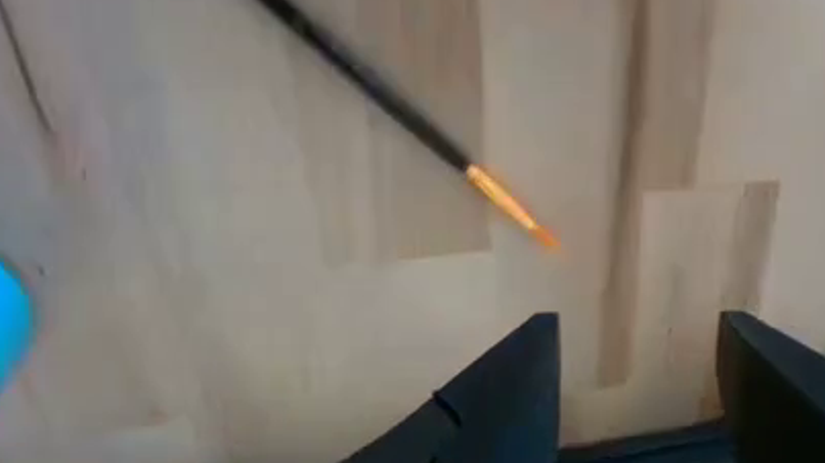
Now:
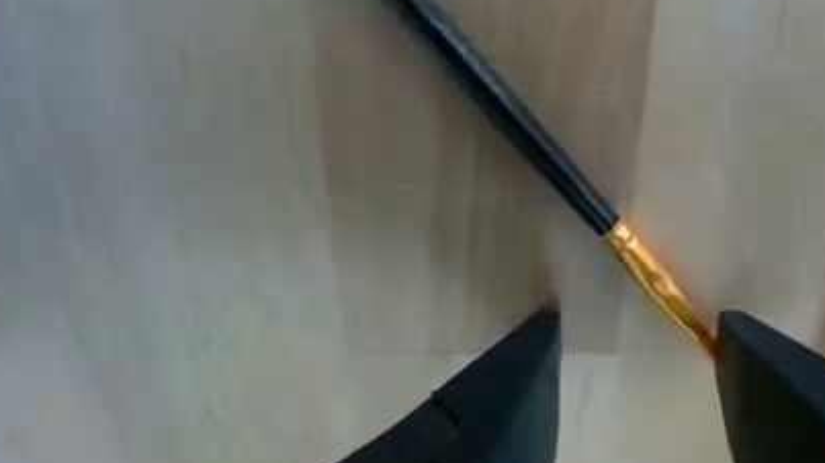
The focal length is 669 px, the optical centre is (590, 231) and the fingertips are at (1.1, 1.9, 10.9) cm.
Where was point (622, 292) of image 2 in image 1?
[489, 212]
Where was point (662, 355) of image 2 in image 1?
[519, 249]
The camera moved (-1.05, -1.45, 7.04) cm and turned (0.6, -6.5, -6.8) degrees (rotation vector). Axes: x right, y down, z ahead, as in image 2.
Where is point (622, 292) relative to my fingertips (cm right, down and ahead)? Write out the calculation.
Match in image 1: (489, 212)
Lens distortion: small
With the camera's turn undone = (489, 212) rotated by (-0.6, 6.5, 6.8) degrees = (568, 212)
Disparity in y = 212 - 292 = -80 px
Pixels from centre = 212 - 231 = -19 px
Depth = (focal length * move down - pixels from centre * move ahead) / disparity = (669 * (-1.45) - (-19) * 7.04) / (-80) = (-970.05 - (-133.76)) / (-80) = -836.29 / (-80) = 10.5 cm
Right of the camera = (x - centre x) * depth / focal length = (622 - 590) * 10.5 / 669 = 0.5 cm
Down from the camera = (y - centre y) * depth / focal length = (292 - 231) * 10.5 / 669 = 1.0 cm
Offset = (right, down, depth) - fingertips = (0.5, 1.0, 10.5) - (1.1, 1.9, 10.9) = (-0.6, -0.9, -0.4) cm
Is that point where the fingertips would close? maybe
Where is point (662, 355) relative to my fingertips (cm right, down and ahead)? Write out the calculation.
Match in image 1: (519, 249)
Lens distortion: small
With the camera's turn undone = (519, 249) rotated by (-0.6, 6.5, 6.8) degrees = (593, 252)
Disparity in y = 252 - 355 = -103 px
Pixels from centre = 252 - 231 = 21 px
Depth = (focal length * move down - pixels from centre * move ahead) / disparity = (669 * (-1.45) - 21 * 7.04) / (-103) = (-970.05 - 147.84) / (-103) = -1117.89 / (-103) = 10.9 cm
Right of the camera = (x - centre x) * depth / focal length = (662 - 590) * 10.9 / 669 = 1.2 cm
Down from the camera = (y - centre y) * depth / focal length = (355 - 231) * 10.9 / 669 = 2.0 cm
Offset = (right, down, depth) - fingertips = (1.2, 2.0, 10.9) - (1.1, 1.9, 10.9) = (0.1, 0.1, 0.0) cm
Is that point where the fingertips would close? yes
